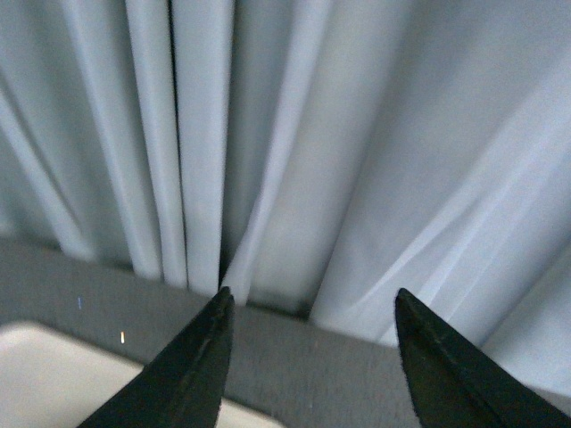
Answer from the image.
What depth does the camera see point (196, 170) at?
A) 46.9 cm
B) 28.8 cm
Answer: B
In this picture, how far from the camera is point (184, 382)?
A) 3.4 cm
B) 1.8 cm
C) 12.4 cm
D) 6.5 cm
Answer: D
Farther one, point (449, 362) or point (386, 196)?
A) point (386, 196)
B) point (449, 362)
Answer: A
How far is point (64, 281) from me, looking through this camera?
A) 12.2 cm
B) 22.4 cm
C) 41.3 cm
D) 6.6 cm
Answer: C
For this image, determine the depth of point (297, 91).
A) 23.3 cm
B) 12.2 cm
Answer: A
Depth reading at point (434, 316)?
A) 3.9 cm
B) 8.5 cm
Answer: B
